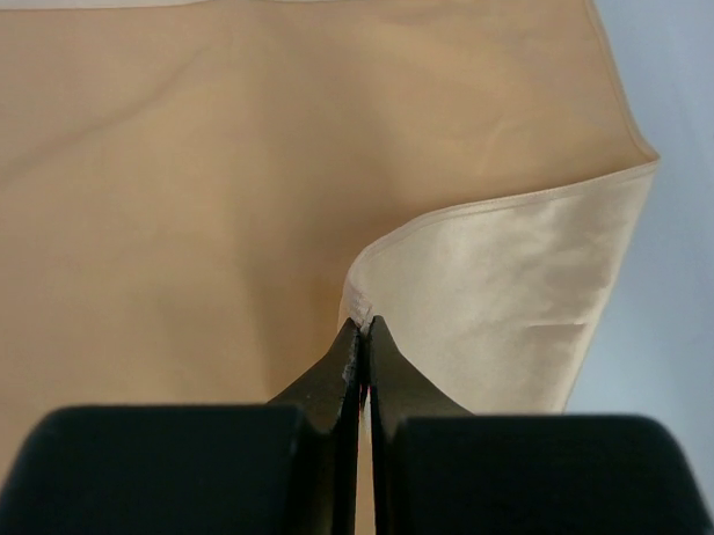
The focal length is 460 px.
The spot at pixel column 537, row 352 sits 29.6 centimetres from the camera.
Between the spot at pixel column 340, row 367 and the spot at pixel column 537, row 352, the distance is 23.2 centimetres.
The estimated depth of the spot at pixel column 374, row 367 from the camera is 10.2 centimetres.
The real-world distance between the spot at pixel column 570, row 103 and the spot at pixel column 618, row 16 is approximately 9.7 centimetres.
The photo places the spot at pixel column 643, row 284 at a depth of 31.1 centimetres.
